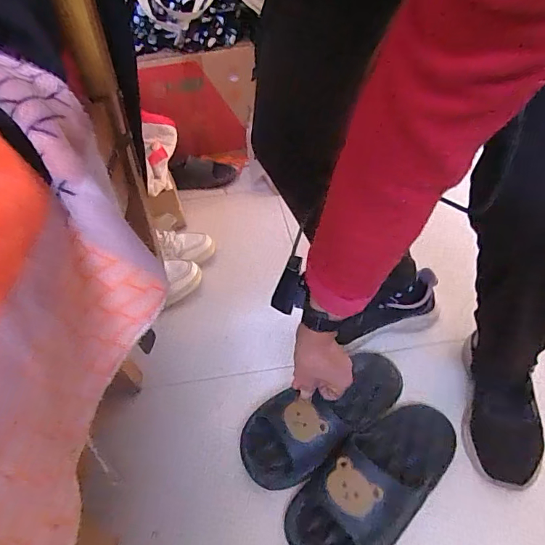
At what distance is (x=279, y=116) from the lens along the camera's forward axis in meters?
0.541

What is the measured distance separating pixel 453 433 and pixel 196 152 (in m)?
0.914

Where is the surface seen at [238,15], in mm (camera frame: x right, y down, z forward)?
(-88, -658, 1087)

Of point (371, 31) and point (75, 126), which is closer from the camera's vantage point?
point (75, 126)

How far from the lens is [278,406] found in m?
0.660

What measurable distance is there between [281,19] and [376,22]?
0.115 meters

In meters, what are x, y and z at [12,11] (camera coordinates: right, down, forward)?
(-0.203, -0.204, 0.322)

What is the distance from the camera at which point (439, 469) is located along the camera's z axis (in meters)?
0.626

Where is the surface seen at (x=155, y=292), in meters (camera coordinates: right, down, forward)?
(-0.080, 0.013, 0.290)

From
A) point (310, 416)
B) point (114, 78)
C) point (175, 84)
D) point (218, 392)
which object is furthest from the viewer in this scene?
point (175, 84)

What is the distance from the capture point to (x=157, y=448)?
2.261 ft

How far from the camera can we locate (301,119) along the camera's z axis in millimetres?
547

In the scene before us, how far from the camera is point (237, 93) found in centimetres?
117.2

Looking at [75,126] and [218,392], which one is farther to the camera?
[218,392]

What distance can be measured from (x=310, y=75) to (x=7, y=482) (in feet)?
1.698

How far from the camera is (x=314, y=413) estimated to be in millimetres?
616

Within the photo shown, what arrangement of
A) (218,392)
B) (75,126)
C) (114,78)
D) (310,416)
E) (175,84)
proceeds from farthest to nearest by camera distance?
1. (175,84)
2. (218,392)
3. (310,416)
4. (114,78)
5. (75,126)

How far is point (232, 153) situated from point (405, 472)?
3.012 ft

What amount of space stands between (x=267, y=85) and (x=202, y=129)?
706mm

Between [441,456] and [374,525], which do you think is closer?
[374,525]

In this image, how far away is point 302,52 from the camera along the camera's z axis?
52.2cm

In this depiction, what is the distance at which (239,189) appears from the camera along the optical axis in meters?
1.188

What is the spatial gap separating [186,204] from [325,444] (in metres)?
0.750
